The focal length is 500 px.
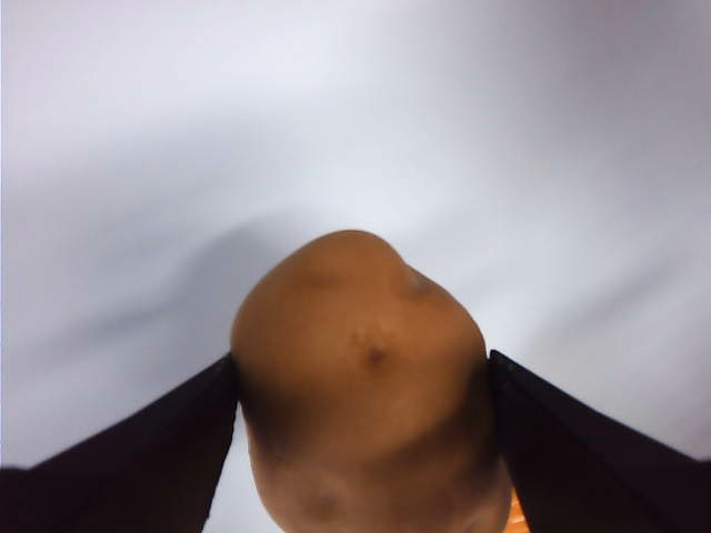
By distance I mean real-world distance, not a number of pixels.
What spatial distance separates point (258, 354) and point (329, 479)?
31mm

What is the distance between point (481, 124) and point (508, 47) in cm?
3.9

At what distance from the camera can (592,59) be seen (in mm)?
265

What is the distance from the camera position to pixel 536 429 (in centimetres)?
10.2

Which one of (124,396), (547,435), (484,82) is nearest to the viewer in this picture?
(547,435)

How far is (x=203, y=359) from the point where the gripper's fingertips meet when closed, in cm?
13.0

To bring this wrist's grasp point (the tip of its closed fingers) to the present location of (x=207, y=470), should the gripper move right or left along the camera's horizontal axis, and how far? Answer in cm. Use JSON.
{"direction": "left", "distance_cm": 3.3}

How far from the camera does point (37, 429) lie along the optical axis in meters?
0.221

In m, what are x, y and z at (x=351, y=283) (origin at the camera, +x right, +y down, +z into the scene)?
(-0.003, 0.004, 0.114)

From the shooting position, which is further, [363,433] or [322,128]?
[322,128]

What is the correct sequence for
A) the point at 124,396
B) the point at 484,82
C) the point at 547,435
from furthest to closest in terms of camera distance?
1. the point at 484,82
2. the point at 124,396
3. the point at 547,435

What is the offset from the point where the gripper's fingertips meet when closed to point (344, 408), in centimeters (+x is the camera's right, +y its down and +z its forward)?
(-0.4, 0.3, -2.7)

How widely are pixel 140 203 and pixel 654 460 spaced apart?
0.229 meters

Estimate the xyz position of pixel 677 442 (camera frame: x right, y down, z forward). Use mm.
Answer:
(168, 94, 271)

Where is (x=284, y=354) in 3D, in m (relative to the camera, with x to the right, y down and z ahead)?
(-0.017, 0.019, 0.111)

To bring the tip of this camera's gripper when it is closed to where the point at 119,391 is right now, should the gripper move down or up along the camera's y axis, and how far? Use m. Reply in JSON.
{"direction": "down", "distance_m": 0.029}

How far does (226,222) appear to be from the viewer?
0.812 feet

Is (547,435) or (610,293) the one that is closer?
(547,435)

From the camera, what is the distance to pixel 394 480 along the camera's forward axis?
10.6cm

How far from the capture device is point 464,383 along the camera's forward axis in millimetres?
116

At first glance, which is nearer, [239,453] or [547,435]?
[547,435]

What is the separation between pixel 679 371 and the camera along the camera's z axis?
0.276 meters

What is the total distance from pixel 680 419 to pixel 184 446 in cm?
27.5

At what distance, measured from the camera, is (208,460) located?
0.109 metres

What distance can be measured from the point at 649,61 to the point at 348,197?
175 millimetres

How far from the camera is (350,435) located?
0.345 feet
